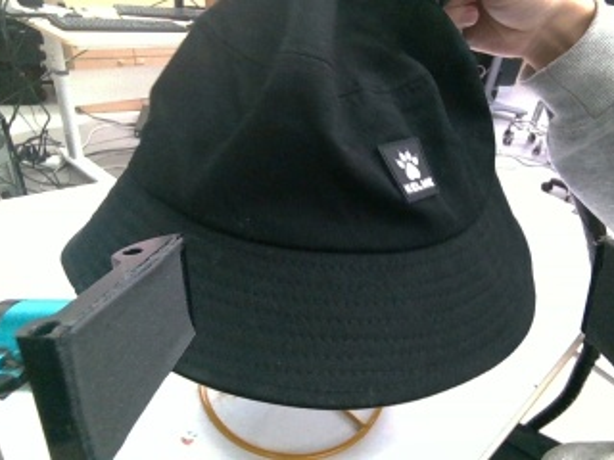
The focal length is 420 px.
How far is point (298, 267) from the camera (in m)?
0.18
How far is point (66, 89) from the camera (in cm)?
169.6
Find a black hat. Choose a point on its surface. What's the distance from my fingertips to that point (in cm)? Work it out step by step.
Where the fingertips would meet: pixel (381, 257), depth ≈ 11.4 cm
Black hat: pixel (323, 192), depth ≈ 18.0 cm
Ahead = object depth - fingertip depth = 18.0 - 11.4 = 6.6 cm
Right of the fingertips ≈ -1.9 cm
Down from the fingertips ≈ -2.4 cm
Distance = √(ahead² + right² + down²) = √(6.6² + (-1.9)² + (-2.4)²) = 7.3 cm
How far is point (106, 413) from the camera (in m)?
0.06
